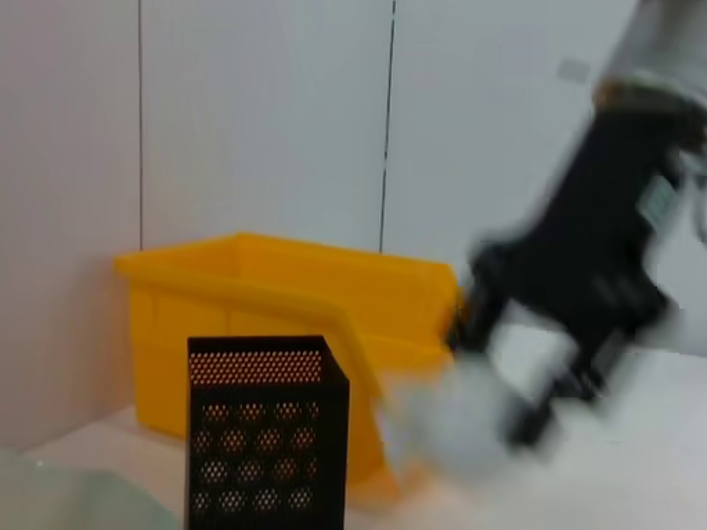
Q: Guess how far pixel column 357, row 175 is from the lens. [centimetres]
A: 91.2 centimetres, roughly.
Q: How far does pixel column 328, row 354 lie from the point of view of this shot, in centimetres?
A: I'd estimate 42.3 centimetres.
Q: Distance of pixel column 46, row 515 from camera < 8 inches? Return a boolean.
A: false
